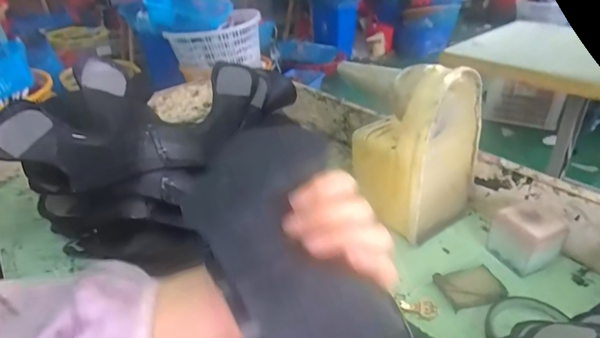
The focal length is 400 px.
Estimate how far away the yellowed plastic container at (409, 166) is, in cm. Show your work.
Opposite edges: (417, 65), (417, 244)
True size ≈ 22.4 cm
Apparent size = 244 - 65 = 179 px
Distance from the camera = focal length × true size / apparent size = 400 × 22.4 / 179 = 50.1 cm
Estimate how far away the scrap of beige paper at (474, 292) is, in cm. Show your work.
Opposite edges: (432, 276), (507, 294)
True size ≈ 8.3 cm
Apparent size = √((507 - 432)² + (294 - 276)²) = 77 px
Distance from the camera = focal length × true size / apparent size = 400 × 8.3 / 77 = 43.1 cm
